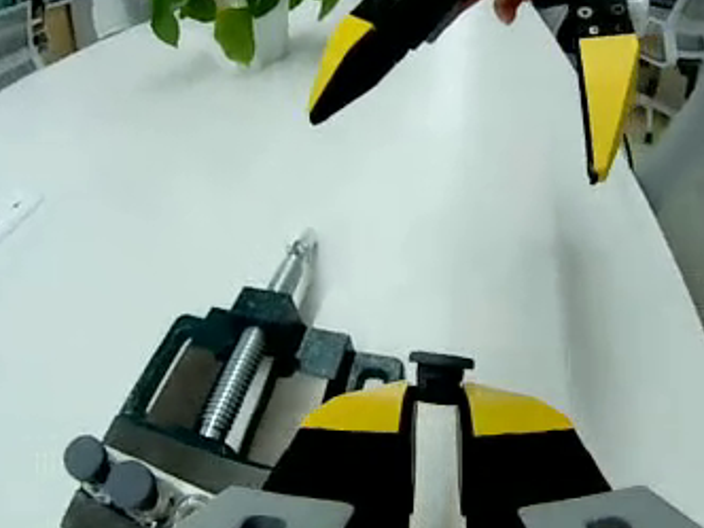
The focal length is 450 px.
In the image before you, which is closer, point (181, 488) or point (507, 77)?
point (181, 488)

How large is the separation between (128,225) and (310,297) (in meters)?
0.182

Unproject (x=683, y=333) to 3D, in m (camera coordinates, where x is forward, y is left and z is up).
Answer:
(0.224, -0.204, -0.053)

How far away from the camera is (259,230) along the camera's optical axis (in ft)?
1.094

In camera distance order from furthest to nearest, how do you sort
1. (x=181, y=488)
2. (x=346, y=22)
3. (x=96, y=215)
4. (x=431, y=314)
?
(x=96, y=215), (x=431, y=314), (x=346, y=22), (x=181, y=488)

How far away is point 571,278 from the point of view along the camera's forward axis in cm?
27.3

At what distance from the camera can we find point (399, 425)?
0.317ft

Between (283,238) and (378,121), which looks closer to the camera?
(283,238)

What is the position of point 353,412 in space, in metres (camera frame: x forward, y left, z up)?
(0.101, 0.001, -0.035)

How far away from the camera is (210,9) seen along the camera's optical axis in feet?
1.845

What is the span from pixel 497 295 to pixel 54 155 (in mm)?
526

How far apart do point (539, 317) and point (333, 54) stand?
0.616 feet

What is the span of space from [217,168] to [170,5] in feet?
1.120

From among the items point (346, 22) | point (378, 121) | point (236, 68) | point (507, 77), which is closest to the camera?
point (346, 22)

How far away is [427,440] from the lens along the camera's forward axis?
0.658 feet

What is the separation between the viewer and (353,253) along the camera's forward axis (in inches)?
12.13

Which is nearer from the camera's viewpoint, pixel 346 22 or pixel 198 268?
pixel 346 22

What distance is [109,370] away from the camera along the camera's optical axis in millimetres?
236

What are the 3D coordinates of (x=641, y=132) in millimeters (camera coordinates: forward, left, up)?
(2036, -1598, 699)

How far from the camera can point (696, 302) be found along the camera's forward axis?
0.250 m

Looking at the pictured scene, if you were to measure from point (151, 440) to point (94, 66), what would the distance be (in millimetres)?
937

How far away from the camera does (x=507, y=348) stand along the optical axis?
0.237 m

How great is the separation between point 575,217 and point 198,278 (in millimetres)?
288
